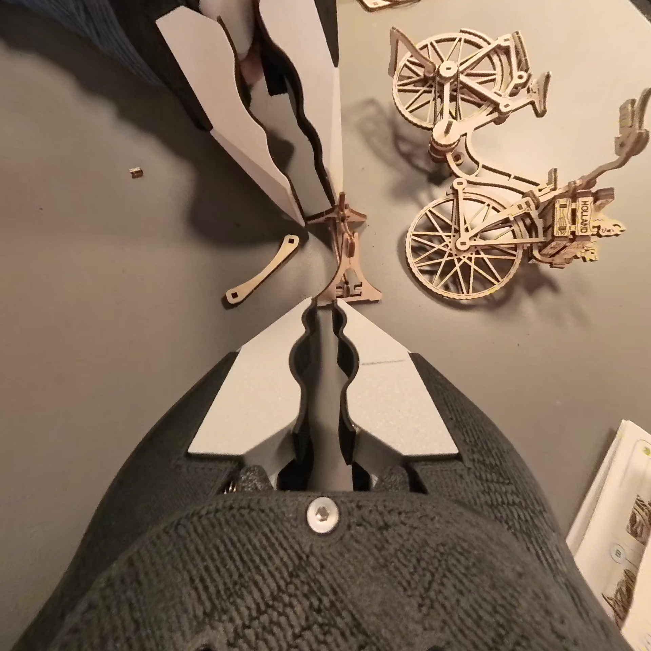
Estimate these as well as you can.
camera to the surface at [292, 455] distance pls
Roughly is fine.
3 inches
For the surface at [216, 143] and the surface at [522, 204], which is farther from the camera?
the surface at [216, 143]
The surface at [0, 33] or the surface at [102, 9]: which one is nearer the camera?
the surface at [102, 9]
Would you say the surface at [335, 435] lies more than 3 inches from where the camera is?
yes
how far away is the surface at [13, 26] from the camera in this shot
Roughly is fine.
8 inches
